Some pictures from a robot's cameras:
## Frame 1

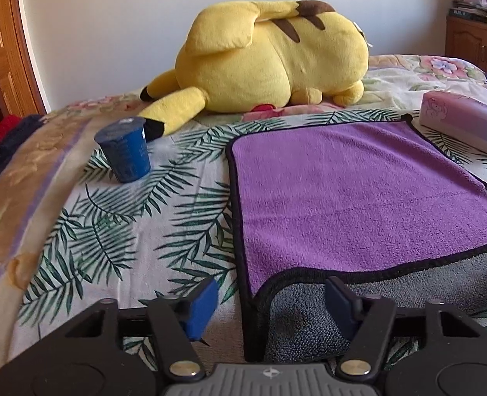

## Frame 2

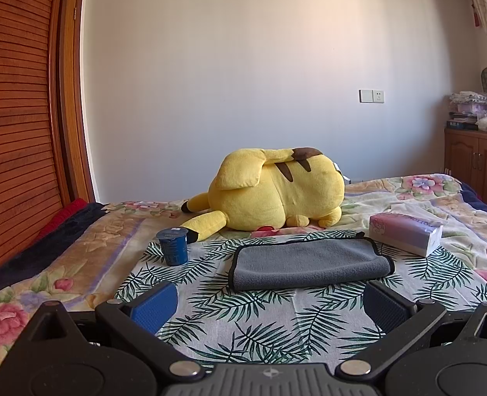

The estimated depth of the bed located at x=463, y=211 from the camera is 729 mm.
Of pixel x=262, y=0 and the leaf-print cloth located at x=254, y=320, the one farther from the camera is pixel x=262, y=0.
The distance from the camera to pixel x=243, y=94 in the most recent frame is 1662 mm.
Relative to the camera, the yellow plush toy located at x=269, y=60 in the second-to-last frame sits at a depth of 467 mm.
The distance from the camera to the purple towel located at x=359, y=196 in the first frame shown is 256 mm.
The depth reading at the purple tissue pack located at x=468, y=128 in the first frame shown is 317 mm.
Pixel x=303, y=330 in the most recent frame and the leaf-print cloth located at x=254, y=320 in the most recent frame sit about 73 mm from each other.
